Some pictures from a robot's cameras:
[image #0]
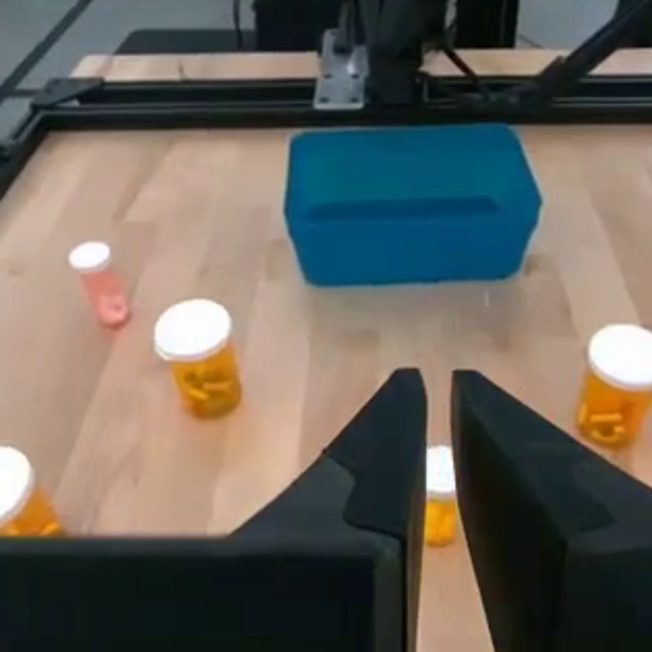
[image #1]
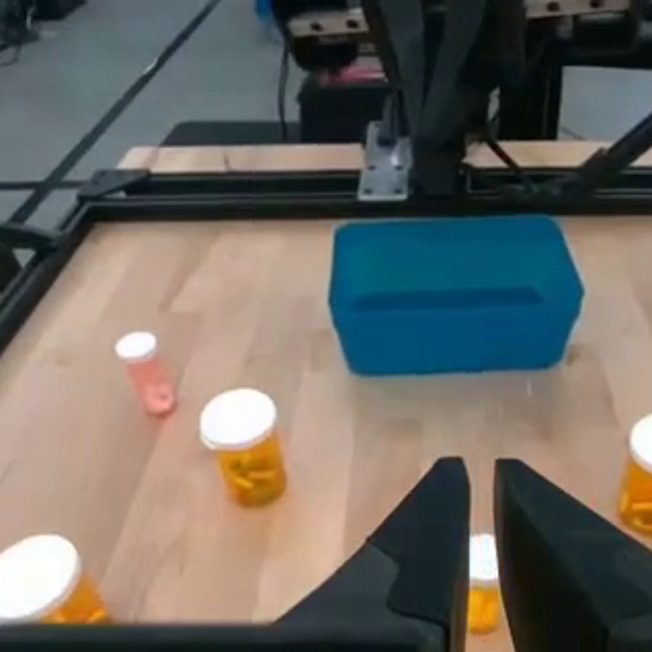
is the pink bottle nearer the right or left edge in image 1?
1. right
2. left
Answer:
2. left
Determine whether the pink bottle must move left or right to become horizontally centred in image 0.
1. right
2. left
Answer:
1. right
